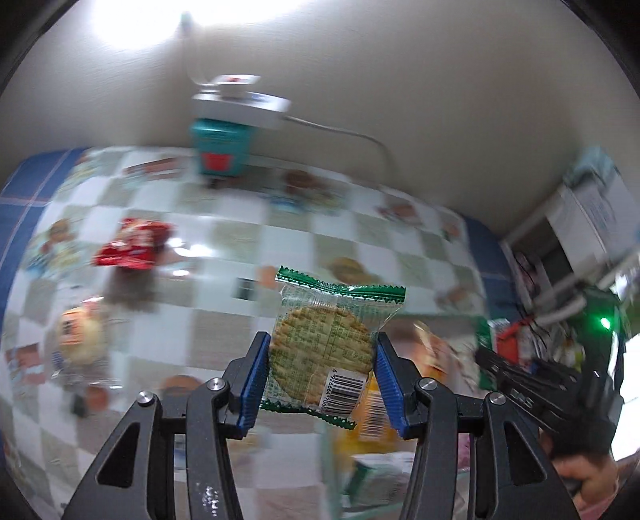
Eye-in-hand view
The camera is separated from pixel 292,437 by 8 in.
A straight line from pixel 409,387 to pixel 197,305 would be 9 in long.
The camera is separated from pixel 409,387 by 3 in.
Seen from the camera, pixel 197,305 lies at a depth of 9 in.
